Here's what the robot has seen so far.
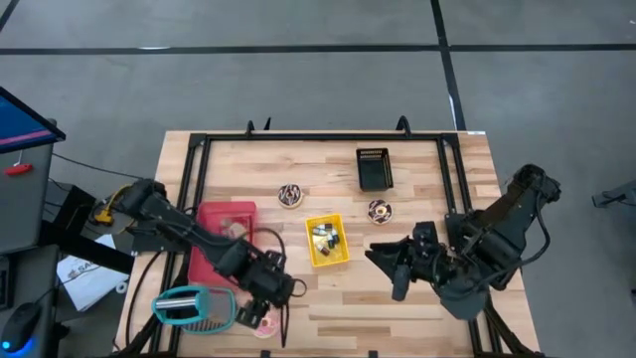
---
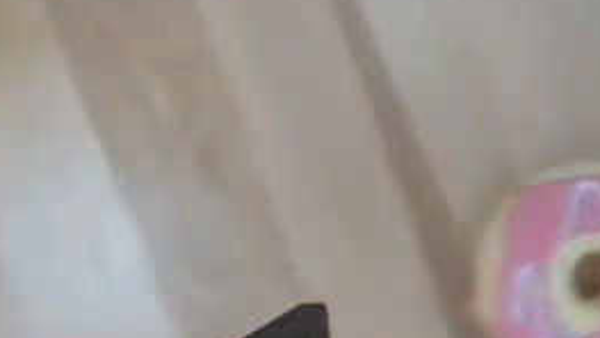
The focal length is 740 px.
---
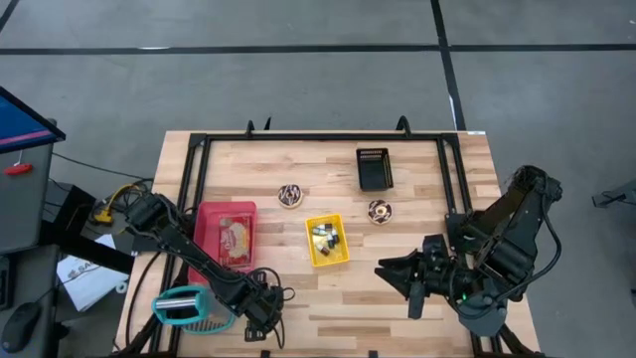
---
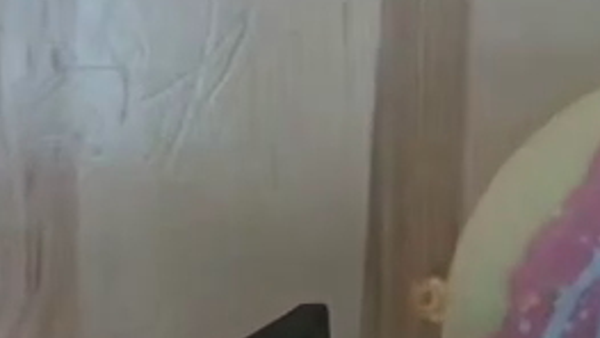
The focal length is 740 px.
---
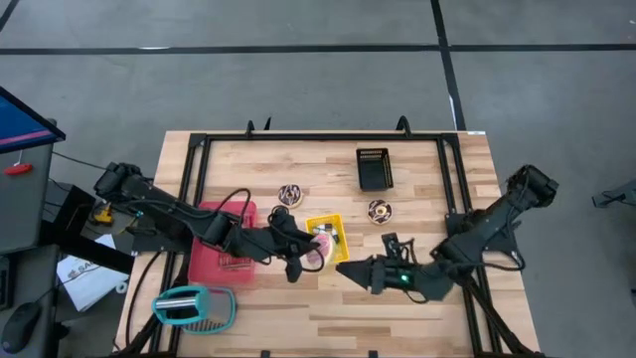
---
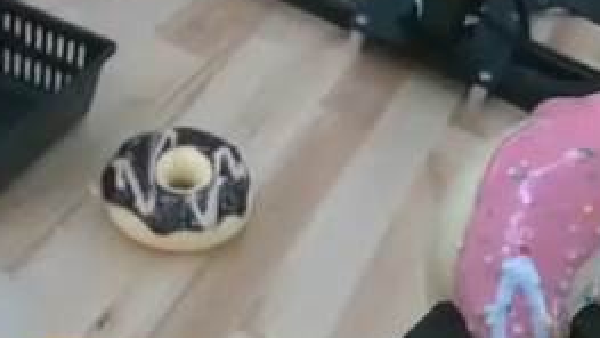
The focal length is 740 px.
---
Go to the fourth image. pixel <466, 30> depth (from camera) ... 0.11 m.
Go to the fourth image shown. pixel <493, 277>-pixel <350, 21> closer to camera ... Pixel <493, 277>.
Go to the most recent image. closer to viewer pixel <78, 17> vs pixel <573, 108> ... Pixel <573, 108>.
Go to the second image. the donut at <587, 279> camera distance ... 0.24 m.
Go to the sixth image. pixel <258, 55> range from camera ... 0.58 m.
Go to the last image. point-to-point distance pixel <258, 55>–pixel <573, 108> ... 0.49 m.
